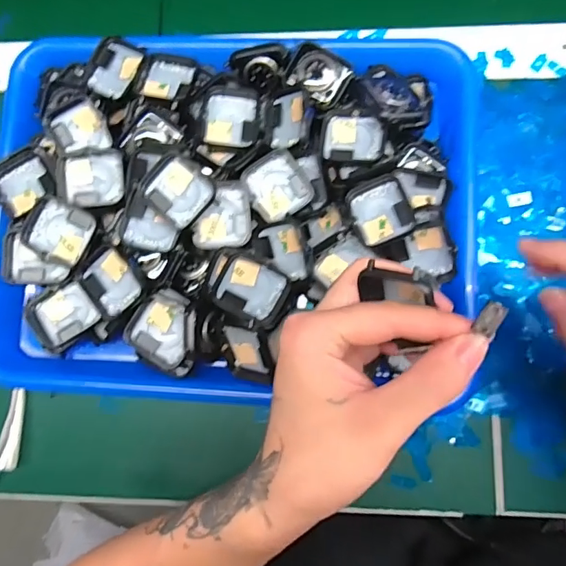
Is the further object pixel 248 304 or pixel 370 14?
pixel 370 14

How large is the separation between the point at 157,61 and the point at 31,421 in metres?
0.27

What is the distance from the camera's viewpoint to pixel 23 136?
0.33 meters

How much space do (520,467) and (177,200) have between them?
0.928 feet

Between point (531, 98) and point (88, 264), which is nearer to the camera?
point (88, 264)

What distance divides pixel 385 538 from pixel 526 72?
0.35 m

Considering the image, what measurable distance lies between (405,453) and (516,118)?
248 millimetres

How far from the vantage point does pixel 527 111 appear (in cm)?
33.1

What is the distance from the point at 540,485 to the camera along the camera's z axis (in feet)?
1.05

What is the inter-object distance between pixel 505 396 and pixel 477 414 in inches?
0.87

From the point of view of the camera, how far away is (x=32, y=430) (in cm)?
34.4

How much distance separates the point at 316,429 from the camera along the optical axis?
20.6cm

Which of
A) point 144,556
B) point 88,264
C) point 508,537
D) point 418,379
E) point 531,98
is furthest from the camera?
point 508,537

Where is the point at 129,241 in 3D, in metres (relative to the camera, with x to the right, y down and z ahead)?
(-0.096, -0.027, 0.293)

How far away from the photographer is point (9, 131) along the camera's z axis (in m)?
0.33

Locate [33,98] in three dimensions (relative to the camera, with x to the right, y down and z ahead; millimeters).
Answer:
(-184, -137, 336)

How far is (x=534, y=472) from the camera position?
320 millimetres

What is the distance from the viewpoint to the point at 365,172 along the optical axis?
0.30m

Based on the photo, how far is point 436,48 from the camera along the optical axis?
1.011 ft

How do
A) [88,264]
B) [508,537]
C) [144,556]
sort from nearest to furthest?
[144,556] → [88,264] → [508,537]

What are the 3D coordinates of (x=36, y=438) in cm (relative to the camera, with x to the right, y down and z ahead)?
(-17.6, 11.0, 34.4)

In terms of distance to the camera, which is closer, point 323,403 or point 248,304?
point 323,403

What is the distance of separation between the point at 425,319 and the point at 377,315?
0.02 metres
